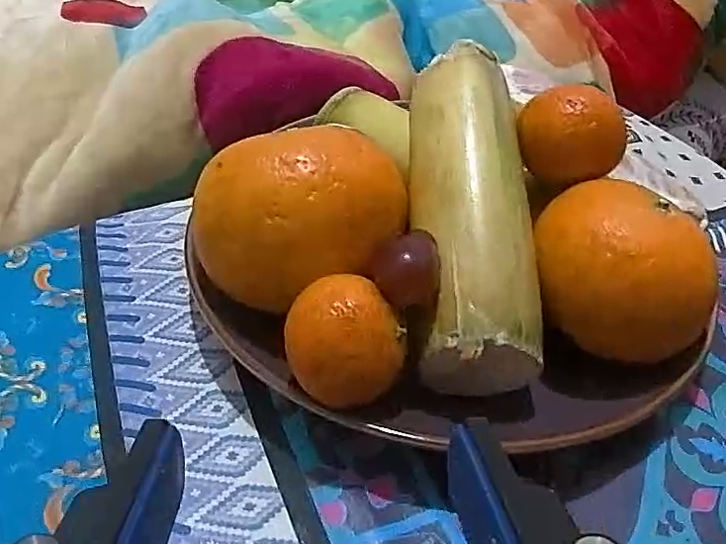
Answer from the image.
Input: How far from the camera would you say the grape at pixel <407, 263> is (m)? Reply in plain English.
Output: The range from the camera to the grape at pixel <407, 263> is 0.149 metres.
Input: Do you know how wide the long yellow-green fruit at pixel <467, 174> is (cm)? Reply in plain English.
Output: The estimated width of the long yellow-green fruit at pixel <467, 174> is 3.4 centimetres.
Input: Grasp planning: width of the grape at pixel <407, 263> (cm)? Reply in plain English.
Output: For the grape at pixel <407, 263>, the width is 1.7 centimetres.
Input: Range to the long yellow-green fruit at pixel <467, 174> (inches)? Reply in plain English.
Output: From the viewpoint of this photo, the long yellow-green fruit at pixel <467, 174> is 6.5 inches away.
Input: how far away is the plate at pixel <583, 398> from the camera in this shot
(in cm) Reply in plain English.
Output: Relative to the camera, the plate at pixel <583, 398> sits at a depth of 16.5 centimetres.
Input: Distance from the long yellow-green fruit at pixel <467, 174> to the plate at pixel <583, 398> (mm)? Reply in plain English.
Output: The estimated distance from the long yellow-green fruit at pixel <467, 174> to the plate at pixel <583, 398> is 74 millimetres.
